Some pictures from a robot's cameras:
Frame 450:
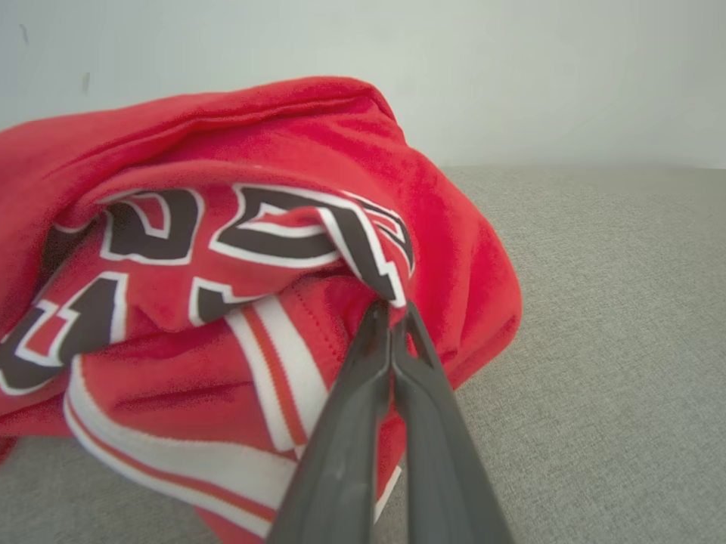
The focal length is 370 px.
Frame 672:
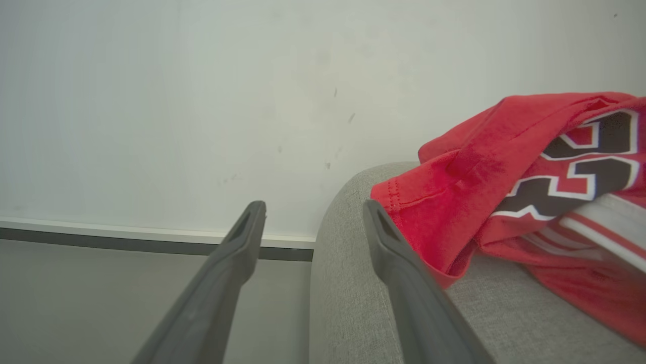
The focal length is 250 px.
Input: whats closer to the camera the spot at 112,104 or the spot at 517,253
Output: spot at 517,253
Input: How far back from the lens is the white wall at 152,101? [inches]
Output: 15.3
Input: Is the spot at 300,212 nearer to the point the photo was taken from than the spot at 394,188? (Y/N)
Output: N
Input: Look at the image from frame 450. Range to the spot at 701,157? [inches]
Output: 20.6
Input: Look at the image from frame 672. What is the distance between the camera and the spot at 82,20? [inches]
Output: 12.9
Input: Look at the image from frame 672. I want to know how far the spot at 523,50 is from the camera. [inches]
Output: 13.8
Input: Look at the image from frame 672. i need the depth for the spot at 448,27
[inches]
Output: 13.3
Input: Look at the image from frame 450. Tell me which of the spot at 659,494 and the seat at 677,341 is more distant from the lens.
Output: seat at 677,341
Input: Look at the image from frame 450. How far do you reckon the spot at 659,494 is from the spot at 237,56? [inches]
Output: 16.2
